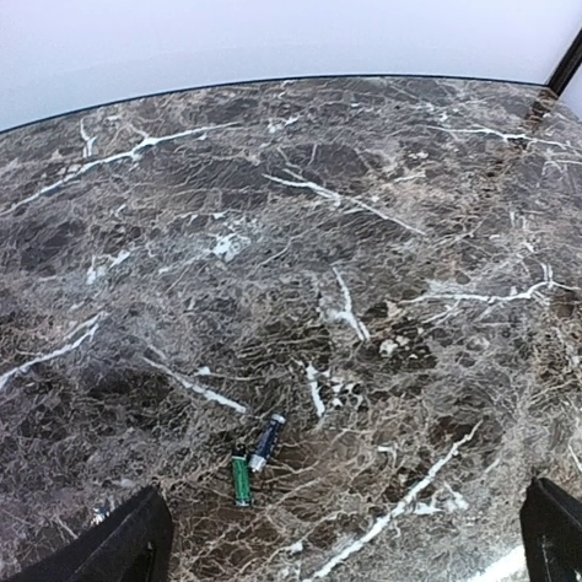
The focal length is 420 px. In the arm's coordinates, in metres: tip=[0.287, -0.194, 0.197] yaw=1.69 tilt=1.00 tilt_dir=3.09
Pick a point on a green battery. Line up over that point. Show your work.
Green battery: at (243, 492)
Spot straight below the gripper: (277, 519)
Gap right in the picture ≈ -0.023 m
Gap up in the picture ≈ 0.016 m
Picture right, in the arm's axes = (cos(yaw), sin(yaw)) = (cos(1.69), sin(1.69)) = (-0.119, 0.993)
Picture up, in the arm's axes = (-sin(yaw), cos(yaw)) = (-0.993, -0.119)
Move = gap right * picture right + gap up * picture up = -0.023 * (-0.119, 0.993) + 0.016 * (-0.993, -0.119) = (-0.013, -0.025) m
New position = tip + move = (0.287, -0.194) + (-0.013, -0.025) = (0.274, -0.219) m
Distance to move = sqrt((-0.013)^2 + (-0.025)^2) = 0.028 m
Lined up already (within 0.02 m)? 0.028 >= 0.02, so no
